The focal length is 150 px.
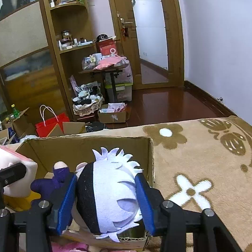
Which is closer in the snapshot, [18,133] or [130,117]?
[18,133]

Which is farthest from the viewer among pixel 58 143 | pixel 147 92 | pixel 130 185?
pixel 147 92

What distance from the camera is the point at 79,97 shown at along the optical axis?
48.60 inches

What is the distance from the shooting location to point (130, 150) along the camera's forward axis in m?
0.228

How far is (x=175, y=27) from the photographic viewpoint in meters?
1.544

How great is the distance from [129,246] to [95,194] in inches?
3.80

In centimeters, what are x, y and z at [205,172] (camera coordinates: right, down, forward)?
(17.0, 9.1, 26.0)

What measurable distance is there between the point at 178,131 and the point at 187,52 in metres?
1.880

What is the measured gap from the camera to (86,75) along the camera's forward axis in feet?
4.614

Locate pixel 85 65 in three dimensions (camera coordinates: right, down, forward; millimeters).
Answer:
(-336, -540, 1171)

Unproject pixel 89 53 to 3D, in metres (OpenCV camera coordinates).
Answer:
(-0.339, -0.736, 1.292)

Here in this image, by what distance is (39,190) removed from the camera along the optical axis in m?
0.112

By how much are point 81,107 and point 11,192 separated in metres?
1.118

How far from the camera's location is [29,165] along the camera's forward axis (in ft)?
0.476

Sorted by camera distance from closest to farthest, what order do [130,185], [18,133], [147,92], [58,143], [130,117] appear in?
[130,185] < [58,143] < [18,133] < [130,117] < [147,92]

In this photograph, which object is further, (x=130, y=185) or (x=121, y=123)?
(x=121, y=123)

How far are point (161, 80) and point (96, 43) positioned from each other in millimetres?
1042

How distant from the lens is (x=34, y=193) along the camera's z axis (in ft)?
0.598

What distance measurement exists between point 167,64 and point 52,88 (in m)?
1.521

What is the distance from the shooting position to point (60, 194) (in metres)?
0.078

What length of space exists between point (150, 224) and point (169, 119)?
135.9 centimetres

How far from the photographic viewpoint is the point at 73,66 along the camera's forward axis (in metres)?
1.319

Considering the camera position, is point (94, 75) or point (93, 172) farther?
point (94, 75)
